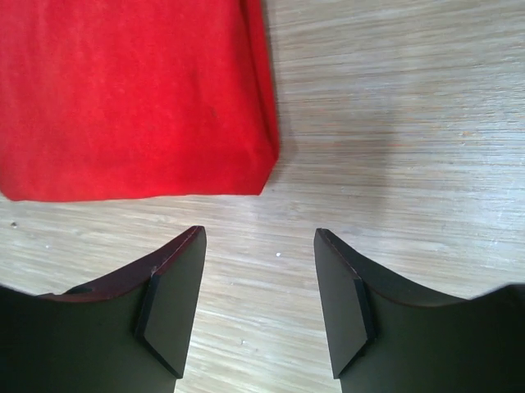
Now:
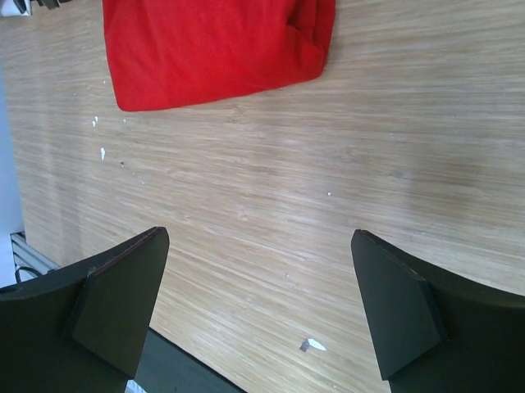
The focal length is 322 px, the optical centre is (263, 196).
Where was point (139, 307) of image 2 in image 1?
on the gripper
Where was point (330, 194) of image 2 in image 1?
[279, 255]
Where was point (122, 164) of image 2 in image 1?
[14, 225]
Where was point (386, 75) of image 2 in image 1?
[328, 120]
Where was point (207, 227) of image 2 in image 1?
hidden
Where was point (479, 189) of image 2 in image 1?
[445, 245]
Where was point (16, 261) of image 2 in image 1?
out of view
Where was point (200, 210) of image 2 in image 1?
hidden
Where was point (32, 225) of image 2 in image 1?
out of view
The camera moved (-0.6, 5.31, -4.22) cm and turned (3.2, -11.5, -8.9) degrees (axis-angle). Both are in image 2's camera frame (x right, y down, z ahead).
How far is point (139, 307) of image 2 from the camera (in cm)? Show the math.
Match in image 1: it moves with the camera, so can't triangulate
Estimated depth ~ 11.7 cm
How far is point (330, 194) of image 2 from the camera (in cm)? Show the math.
Match in image 1: (279, 255)
Lens distortion: small
With the camera's turn undone = (279, 255) rotated by (-3.2, 11.5, 8.9) degrees = (334, 283)
Parallax in y = 283 - 194 = 89 px
Pixels from centre = 283 - 196 = 87 px
Depth = (focal length * move down - pixels from centre * move ahead) / parallax = (322 * 5.31 - 87 * (-4.22)) / 89 = (1709.82 - (-367.14)) / 89 = 2076.96 / 89 = 23.3 cm
